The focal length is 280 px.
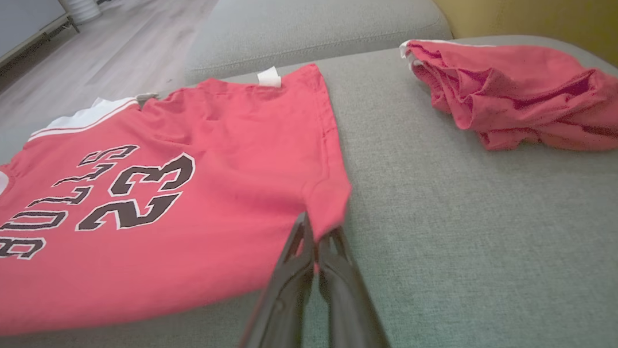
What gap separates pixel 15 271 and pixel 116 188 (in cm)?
9.0

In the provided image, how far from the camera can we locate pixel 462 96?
21.3 cm

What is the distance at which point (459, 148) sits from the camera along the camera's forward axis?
0.23 meters

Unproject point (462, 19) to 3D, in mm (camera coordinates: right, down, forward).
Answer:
(286, -289, 538)

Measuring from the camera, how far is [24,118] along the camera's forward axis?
4.763ft

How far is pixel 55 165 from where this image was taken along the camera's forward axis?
0.30 meters

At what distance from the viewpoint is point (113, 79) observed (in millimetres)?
1555

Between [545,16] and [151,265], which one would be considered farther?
[545,16]

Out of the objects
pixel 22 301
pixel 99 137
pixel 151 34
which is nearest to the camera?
pixel 22 301

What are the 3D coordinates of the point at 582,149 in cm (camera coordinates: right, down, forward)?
(21.3, -1.9, 21.2)

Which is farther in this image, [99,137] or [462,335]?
[99,137]

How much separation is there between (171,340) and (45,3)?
3163 millimetres

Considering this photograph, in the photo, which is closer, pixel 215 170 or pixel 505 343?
pixel 505 343

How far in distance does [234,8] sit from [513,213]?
0.72 m

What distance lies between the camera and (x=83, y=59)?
6.280ft

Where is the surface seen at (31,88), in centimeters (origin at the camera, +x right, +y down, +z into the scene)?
(-171.8, -53.0, 174.7)

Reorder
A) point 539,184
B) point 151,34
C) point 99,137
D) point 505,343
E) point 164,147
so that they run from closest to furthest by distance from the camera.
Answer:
point 505,343, point 539,184, point 164,147, point 99,137, point 151,34

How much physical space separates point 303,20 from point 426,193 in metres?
0.49

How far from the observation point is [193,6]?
2315 millimetres

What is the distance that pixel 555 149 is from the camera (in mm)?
221

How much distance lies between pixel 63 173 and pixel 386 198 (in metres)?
0.32

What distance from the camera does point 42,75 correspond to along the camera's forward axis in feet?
6.16

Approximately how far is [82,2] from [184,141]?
344.9 centimetres
